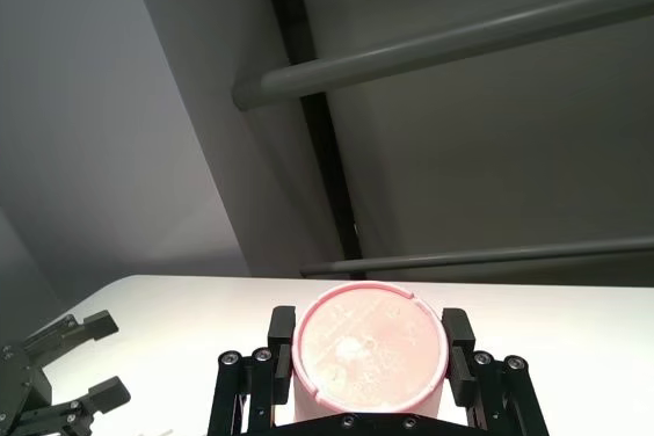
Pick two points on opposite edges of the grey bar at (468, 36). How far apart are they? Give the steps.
Physical span ≈ 4.2 cm
Edges: (465, 25), (473, 56)
Span in the image = √((473 - 465)² + (56 - 25)²) = 32 px
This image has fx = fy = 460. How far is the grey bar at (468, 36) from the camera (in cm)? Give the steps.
Distance = focal length × physical span / span in the image = 460 × 4.2 / 32 = 60.4 cm
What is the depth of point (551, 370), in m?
0.372
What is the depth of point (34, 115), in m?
0.729
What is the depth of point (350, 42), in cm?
85.5
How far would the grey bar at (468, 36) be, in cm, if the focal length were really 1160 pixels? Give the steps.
Distance = focal length × physical span / span in the image = 1160 × 4.2 / 32 = 152.2 cm
